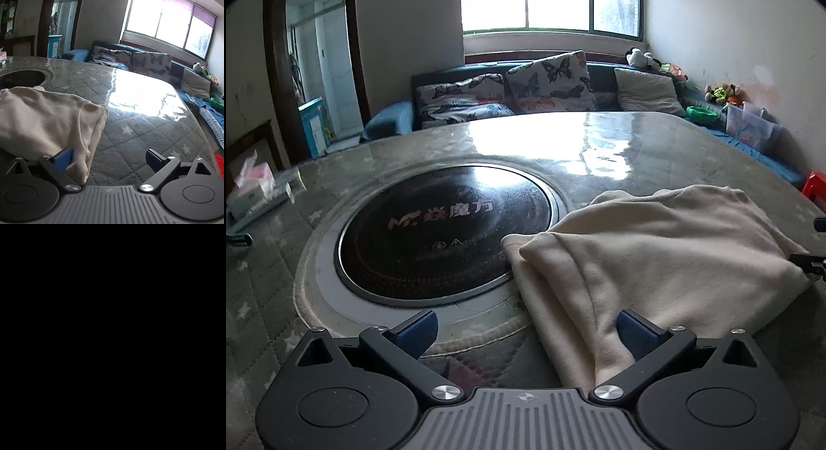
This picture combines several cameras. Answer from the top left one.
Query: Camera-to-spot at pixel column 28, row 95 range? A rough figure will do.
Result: Roughly 0.2 m from the viewpoint.
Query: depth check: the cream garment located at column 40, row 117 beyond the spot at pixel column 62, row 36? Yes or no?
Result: No
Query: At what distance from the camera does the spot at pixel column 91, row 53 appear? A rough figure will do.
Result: The camera is 1.8 m from the spot at pixel column 91, row 53.
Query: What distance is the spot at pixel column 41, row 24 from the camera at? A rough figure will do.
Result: Maybe 1.8 m.
